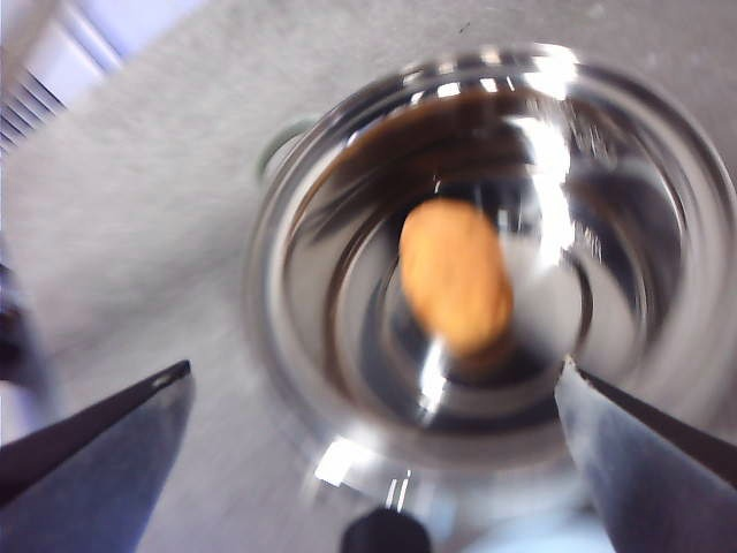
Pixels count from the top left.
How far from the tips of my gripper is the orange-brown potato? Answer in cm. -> 14.7
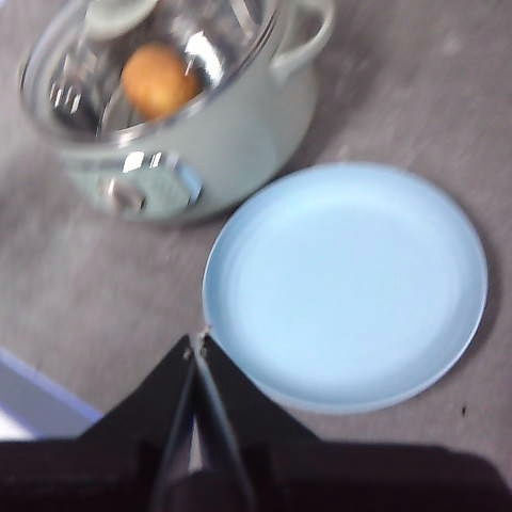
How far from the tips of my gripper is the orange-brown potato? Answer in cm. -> 33.2
